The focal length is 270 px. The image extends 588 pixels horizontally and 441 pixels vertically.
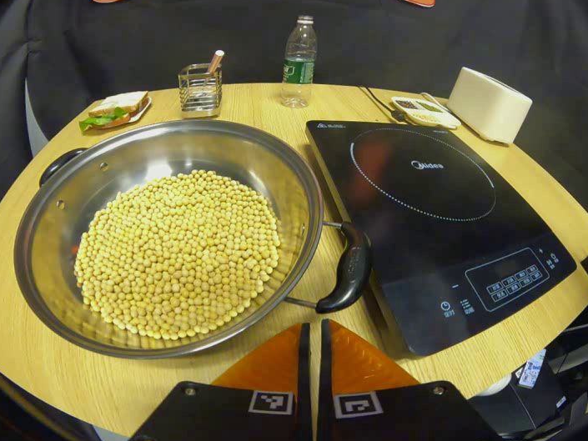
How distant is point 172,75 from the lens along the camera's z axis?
2.009ft

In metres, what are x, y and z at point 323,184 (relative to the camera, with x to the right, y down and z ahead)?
(0.034, -0.048, 0.310)

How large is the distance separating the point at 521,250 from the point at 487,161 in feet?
0.973

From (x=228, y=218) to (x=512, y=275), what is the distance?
10.89 inches

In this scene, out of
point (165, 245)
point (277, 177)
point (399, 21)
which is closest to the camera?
point (165, 245)

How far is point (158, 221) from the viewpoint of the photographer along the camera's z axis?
0.774 feet

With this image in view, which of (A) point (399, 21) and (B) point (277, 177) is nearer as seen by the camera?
(B) point (277, 177)

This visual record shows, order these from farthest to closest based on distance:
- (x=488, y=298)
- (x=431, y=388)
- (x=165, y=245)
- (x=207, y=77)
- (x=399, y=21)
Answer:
(x=399, y=21), (x=207, y=77), (x=165, y=245), (x=488, y=298), (x=431, y=388)

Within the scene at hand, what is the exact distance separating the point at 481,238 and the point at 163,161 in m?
0.349

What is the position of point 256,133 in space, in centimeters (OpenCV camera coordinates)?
(-4.1, -10.3, 26.5)

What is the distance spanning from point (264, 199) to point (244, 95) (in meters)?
0.412

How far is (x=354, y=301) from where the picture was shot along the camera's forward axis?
5.50 inches

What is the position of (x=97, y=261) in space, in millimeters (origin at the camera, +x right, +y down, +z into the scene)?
(-181, 46, 193)

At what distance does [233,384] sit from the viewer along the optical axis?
0.083 metres

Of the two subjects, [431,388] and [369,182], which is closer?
[431,388]

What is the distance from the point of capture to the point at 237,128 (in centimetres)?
26.8

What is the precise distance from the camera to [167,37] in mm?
505

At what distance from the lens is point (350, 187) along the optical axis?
0.249m

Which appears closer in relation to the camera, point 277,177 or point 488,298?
point 488,298

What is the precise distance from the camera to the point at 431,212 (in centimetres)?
23.1

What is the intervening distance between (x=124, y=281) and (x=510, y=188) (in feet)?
1.477

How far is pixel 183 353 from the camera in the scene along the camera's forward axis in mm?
110

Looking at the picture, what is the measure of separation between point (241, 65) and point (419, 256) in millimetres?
728
